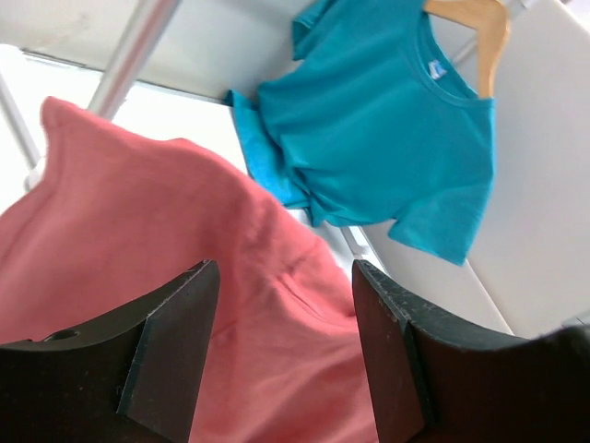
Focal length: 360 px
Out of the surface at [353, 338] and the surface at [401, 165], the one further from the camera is the surface at [401, 165].
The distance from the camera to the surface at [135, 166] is 14.6 centimeters.
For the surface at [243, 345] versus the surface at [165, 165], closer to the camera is the surface at [165, 165].
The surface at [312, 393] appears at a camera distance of 16.1 centimeters.
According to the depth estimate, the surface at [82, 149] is 14.9 centimeters from the camera.
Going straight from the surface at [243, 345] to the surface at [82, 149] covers 11.0 centimeters.
